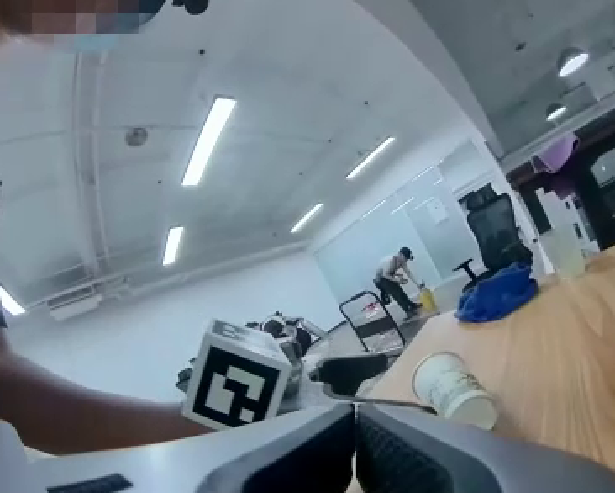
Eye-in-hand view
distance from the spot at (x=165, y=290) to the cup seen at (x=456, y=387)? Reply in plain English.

I'd say 5.97 m.

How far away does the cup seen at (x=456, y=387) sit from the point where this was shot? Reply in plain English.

About 0.19 m from the camera.

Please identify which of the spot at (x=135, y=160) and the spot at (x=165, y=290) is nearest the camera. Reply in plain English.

Looks like the spot at (x=135, y=160).

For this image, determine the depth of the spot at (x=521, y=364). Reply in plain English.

Maybe 0.23 m.

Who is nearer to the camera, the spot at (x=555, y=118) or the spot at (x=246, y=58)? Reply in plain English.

It looks like the spot at (x=246, y=58) is nearer.

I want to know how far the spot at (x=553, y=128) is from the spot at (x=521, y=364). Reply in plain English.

It's about 7.42 m.

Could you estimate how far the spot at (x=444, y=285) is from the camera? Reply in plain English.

About 4.72 m.

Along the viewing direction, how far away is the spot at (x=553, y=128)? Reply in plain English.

The depth is 4.17 m.

